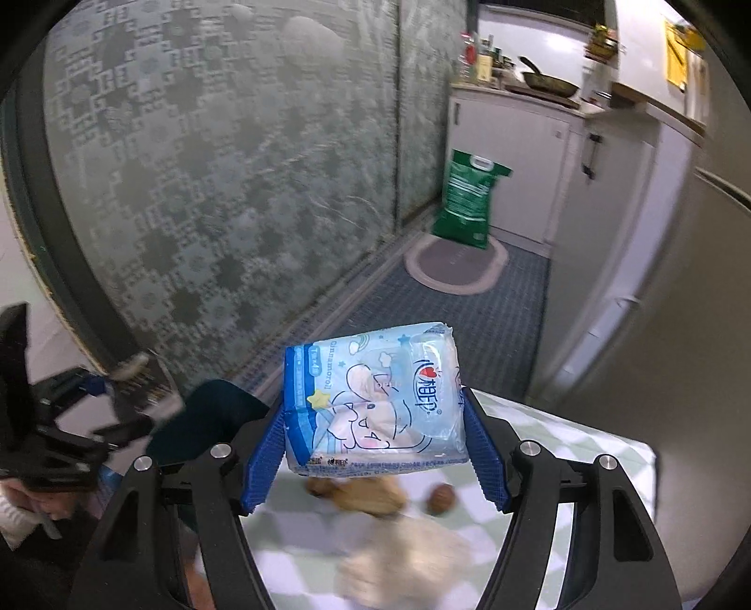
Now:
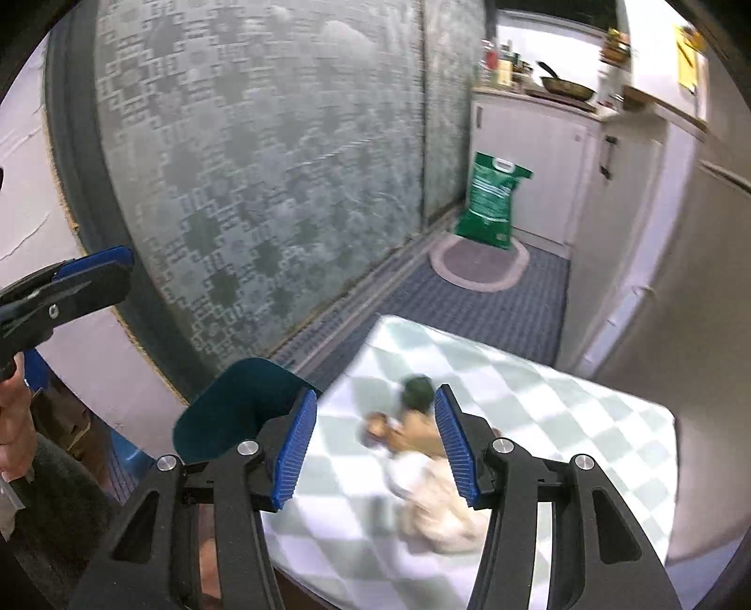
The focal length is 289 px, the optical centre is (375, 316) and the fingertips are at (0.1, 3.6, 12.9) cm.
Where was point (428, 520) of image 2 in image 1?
[364, 585]
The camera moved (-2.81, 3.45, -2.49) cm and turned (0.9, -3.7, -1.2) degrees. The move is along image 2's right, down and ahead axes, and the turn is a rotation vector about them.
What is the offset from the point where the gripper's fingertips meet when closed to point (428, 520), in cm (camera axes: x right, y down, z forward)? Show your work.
Same point in image 1: (364, 585)
Lens distortion: too large to triangulate
Estimated depth ≈ 12.3 cm
Right of the camera ≈ 2.8 cm
Down from the camera ≈ 10.8 cm
Offset = (right, down, depth) - fingertips = (2.8, 10.8, 12.3) - (0.1, 3.6, 12.9) = (2.7, 7.2, -0.6) cm
Would closing now pinch that exact spot? no
